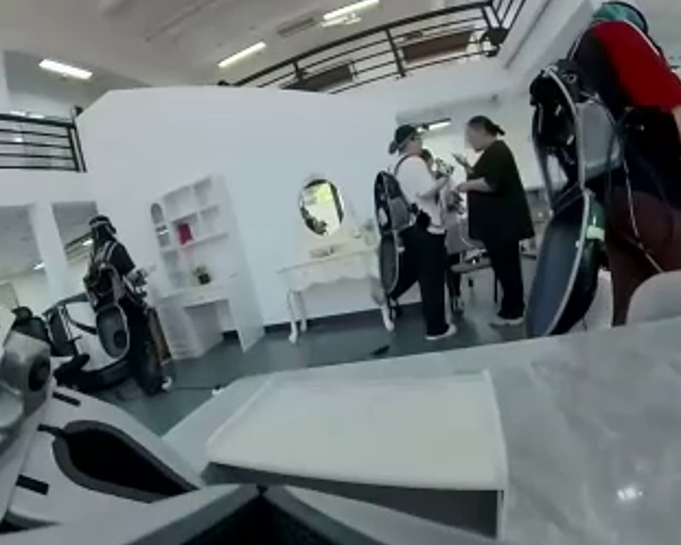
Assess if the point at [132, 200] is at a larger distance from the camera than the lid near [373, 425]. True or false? true
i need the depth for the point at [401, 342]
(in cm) roughly 257.9 centimeters
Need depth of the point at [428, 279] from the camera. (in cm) roughly 243.9 centimeters
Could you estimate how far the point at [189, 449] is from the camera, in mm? roughly 381 millimeters
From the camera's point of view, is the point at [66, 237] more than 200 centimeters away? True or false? true
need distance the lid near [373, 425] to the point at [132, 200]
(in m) roughly 4.375 meters
